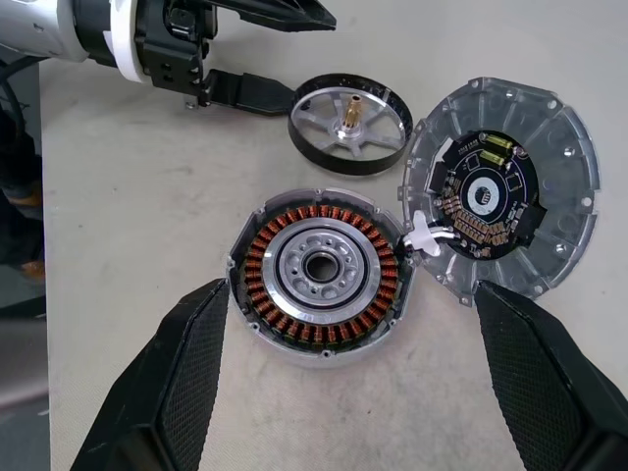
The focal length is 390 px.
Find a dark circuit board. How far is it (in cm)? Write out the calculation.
Position in the image: (485, 181)
Edge pixels: (466, 136), (509, 252)
Span in pixels = √((509 − 466)² + (252 − 136)²) = 124 px
Actual span ≈ 5.1 cm
Depth = focal length × actual span ÷ span in pixels = 390 × 5.1 ÷ 124 = 16.0 cm
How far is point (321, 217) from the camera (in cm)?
20.6
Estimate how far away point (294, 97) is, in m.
0.275
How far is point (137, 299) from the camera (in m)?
0.205
